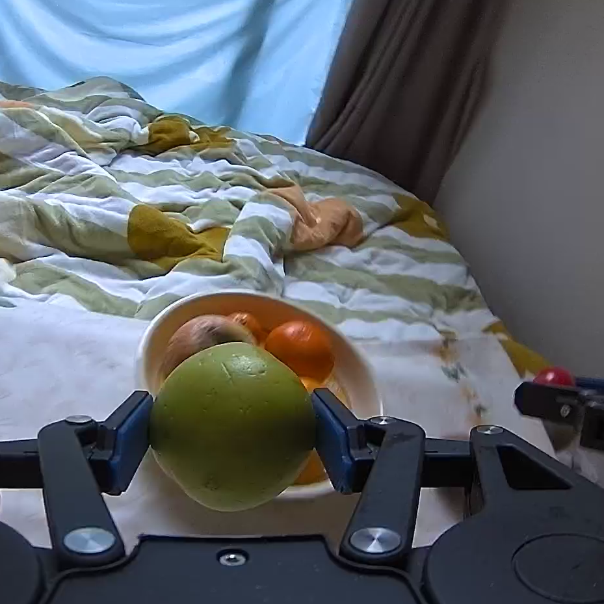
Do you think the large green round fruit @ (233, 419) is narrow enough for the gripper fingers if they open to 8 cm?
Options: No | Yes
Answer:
Yes
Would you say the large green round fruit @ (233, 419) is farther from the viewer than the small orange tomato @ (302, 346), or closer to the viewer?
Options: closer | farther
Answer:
closer
